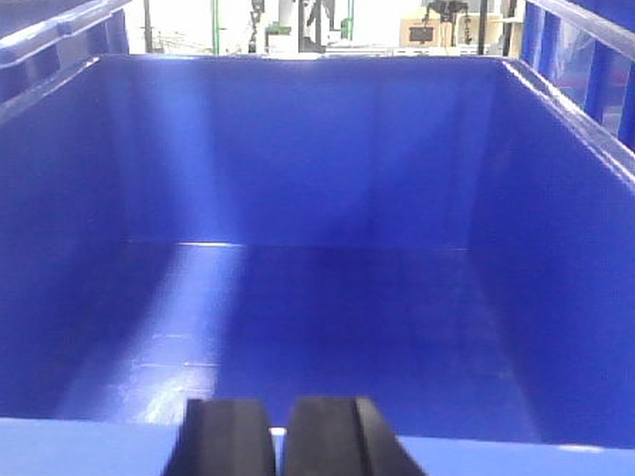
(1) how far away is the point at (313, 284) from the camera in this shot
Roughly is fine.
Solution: roughly 23 inches
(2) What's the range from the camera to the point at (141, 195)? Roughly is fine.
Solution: roughly 25 inches
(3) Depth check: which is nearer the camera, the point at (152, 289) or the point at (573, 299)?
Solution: the point at (573, 299)
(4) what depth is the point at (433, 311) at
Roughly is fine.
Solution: roughly 21 inches
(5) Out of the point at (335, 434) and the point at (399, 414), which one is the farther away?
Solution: the point at (399, 414)
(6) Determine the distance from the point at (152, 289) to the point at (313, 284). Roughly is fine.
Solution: roughly 5 inches
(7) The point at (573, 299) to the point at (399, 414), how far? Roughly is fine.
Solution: roughly 5 inches
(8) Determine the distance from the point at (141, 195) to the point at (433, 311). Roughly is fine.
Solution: roughly 11 inches
